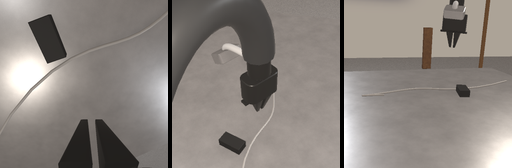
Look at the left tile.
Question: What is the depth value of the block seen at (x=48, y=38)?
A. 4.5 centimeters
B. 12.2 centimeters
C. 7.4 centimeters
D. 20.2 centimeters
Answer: D

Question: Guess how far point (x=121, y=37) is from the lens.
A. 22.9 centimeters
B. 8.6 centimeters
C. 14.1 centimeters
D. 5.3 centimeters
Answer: A

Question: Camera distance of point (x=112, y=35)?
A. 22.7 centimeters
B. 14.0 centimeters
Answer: A

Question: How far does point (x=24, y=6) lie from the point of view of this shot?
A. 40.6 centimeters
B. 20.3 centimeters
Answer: B

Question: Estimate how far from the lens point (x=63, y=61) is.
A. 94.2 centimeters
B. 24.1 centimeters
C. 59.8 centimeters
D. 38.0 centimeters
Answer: B

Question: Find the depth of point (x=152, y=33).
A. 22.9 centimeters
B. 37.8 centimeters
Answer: A

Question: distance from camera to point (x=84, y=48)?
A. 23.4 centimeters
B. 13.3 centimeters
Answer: A

